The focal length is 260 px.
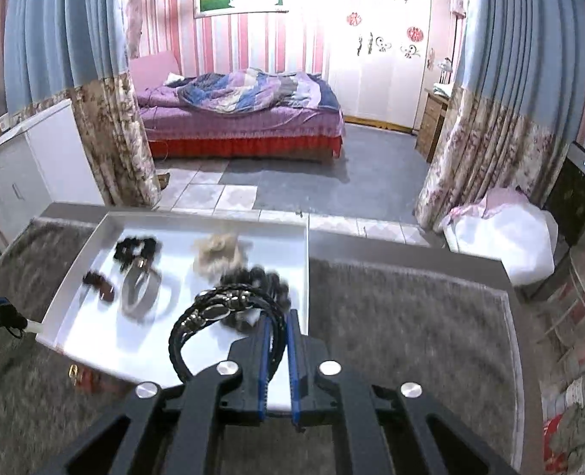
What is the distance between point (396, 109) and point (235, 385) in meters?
3.697

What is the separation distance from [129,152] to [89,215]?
1131mm

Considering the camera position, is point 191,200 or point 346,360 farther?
point 191,200

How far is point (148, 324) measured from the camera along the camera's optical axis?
26.7cm

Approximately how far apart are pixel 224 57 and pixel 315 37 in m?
1.315

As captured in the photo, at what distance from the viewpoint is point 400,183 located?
2.091 m

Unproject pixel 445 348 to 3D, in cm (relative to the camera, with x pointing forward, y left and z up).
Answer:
(26.6, -19.1, -13.4)

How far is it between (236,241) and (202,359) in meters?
0.168

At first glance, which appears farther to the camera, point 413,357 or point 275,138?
point 275,138

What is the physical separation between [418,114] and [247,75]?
2.246m

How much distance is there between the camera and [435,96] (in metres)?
2.063

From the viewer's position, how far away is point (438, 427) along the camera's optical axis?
0.047m

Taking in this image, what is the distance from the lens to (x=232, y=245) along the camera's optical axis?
1.132ft

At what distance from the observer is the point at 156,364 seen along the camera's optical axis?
233 mm

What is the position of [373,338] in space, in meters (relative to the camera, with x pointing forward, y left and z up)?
(0.278, -0.095, -0.115)

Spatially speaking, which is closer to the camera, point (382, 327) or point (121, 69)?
point (382, 327)

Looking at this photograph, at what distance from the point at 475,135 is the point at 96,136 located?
2108 millimetres

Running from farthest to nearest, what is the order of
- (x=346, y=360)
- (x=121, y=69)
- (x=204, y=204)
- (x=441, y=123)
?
(x=441, y=123) > (x=204, y=204) > (x=121, y=69) > (x=346, y=360)

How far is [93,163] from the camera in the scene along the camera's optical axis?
1.143 metres

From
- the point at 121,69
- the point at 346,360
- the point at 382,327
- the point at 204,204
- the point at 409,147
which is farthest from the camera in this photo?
the point at 409,147

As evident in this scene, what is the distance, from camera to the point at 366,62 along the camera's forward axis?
2.640m

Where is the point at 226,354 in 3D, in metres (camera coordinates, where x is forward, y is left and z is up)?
(0.253, 0.069, -0.123)

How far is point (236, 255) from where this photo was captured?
0.339 m
